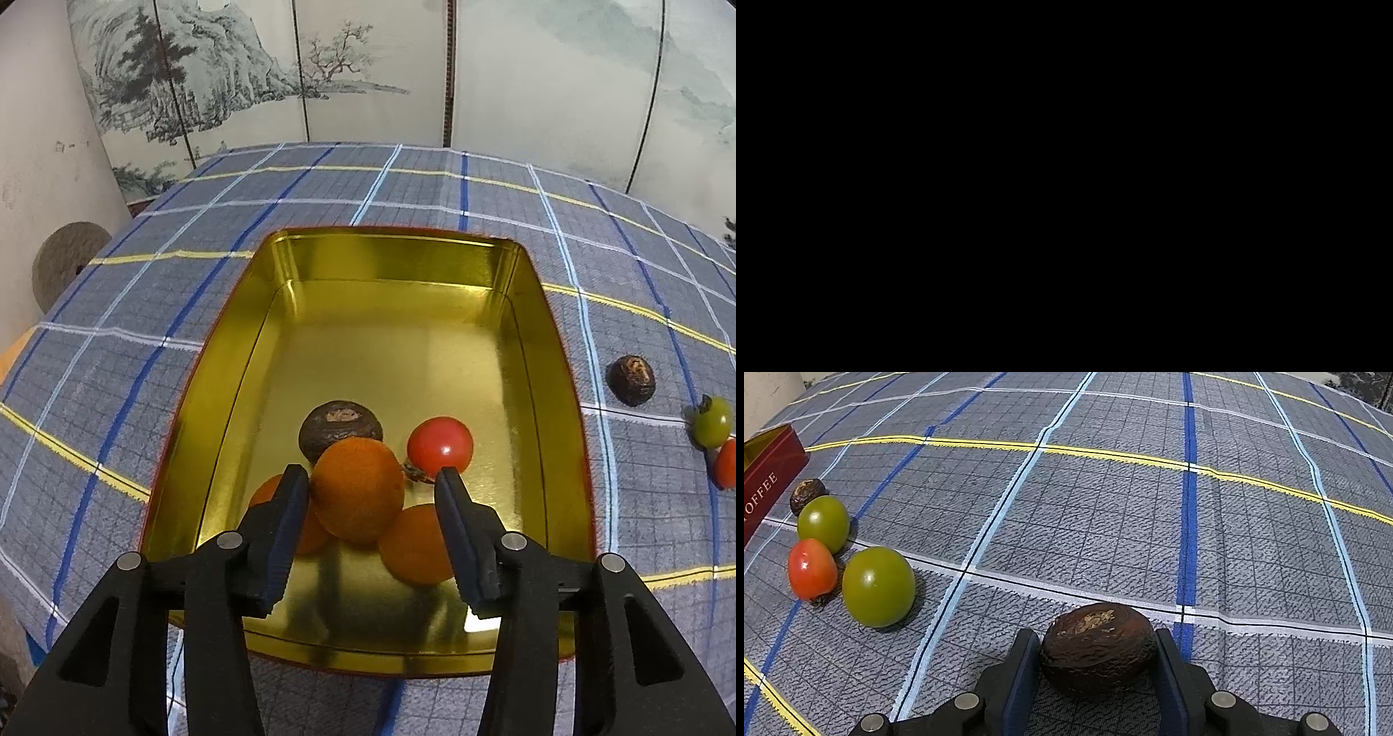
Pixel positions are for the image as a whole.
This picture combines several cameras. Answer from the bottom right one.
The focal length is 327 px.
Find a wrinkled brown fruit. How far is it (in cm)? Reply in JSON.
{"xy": [1097, 654], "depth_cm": 10.0}
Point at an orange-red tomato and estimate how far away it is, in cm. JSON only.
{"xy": [811, 568], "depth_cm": 12.4}
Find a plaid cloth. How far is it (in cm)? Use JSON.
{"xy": [1148, 513], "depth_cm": 17.7}
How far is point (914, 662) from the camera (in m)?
0.122
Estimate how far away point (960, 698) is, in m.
0.074
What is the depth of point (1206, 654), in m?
0.123
